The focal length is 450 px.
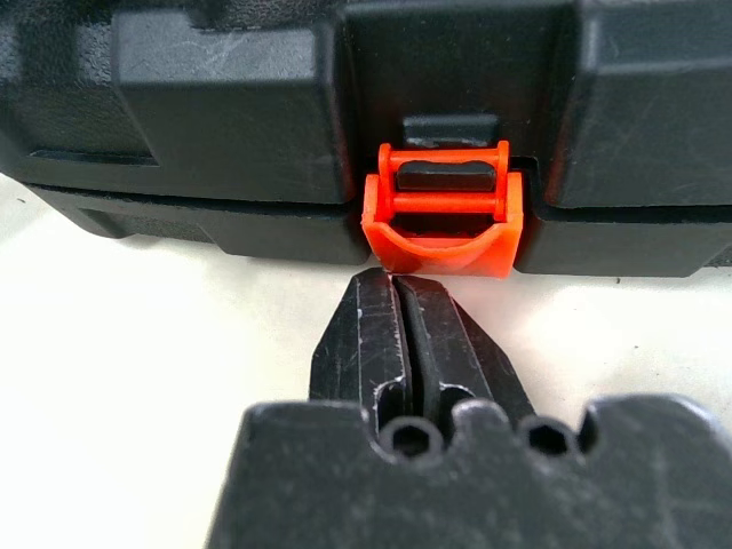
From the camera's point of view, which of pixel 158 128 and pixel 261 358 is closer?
pixel 158 128

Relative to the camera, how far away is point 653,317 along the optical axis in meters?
0.10

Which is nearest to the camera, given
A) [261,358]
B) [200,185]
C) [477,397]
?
[477,397]

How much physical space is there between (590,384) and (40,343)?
0.451 feet

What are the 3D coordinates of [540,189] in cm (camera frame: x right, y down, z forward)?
(3.1, -1.4, 7.9)

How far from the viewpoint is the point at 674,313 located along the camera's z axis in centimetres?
9.5

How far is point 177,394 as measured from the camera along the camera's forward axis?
10.9cm

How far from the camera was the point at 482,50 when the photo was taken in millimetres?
63

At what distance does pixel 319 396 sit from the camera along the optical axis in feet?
0.20

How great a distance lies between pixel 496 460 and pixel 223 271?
94 mm

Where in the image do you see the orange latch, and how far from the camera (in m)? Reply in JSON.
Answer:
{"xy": [440, 224], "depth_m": 0.078}

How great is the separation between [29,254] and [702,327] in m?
0.18

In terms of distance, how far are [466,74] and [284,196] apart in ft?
0.12

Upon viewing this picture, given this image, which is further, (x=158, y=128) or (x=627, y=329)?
(x=627, y=329)

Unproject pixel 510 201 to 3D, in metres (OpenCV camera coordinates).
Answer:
(0.024, -0.011, 0.073)

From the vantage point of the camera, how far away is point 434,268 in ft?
0.27

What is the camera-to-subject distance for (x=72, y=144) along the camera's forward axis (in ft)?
0.27

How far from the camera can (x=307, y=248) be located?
4.11 inches
